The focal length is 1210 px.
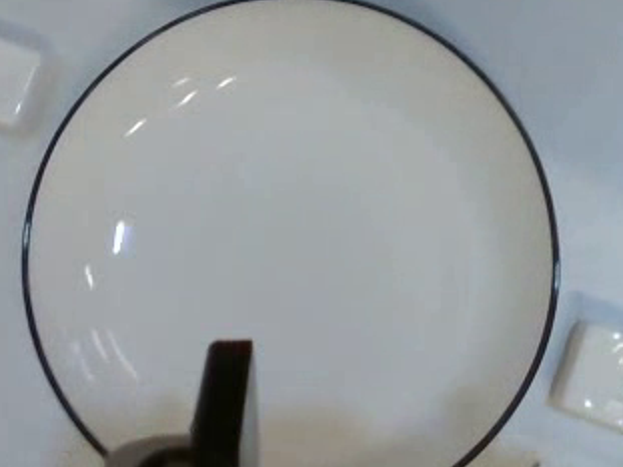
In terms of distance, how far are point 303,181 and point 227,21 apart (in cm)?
6.3

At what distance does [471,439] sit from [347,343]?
5.6cm

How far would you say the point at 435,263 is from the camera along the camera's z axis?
42.6cm

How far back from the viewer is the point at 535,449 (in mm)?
419

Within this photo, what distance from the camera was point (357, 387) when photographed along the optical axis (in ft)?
1.40

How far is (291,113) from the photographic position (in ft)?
1.43

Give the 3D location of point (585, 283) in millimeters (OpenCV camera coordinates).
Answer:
(95, 17, 423)

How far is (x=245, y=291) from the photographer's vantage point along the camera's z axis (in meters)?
0.43

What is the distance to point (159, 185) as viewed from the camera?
434 millimetres

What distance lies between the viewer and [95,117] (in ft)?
1.38

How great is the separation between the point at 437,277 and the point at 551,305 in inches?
1.79

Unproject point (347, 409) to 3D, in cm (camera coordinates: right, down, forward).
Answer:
(1.2, 6.1, 42.5)

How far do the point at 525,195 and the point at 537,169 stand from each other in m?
0.01

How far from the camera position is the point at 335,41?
0.42 m

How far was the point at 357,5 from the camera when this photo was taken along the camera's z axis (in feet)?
1.37

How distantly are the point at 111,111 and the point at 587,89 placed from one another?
6.65 inches

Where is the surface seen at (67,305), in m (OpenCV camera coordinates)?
(-0.085, 0.025, 0.425)

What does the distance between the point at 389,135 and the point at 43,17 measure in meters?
0.14
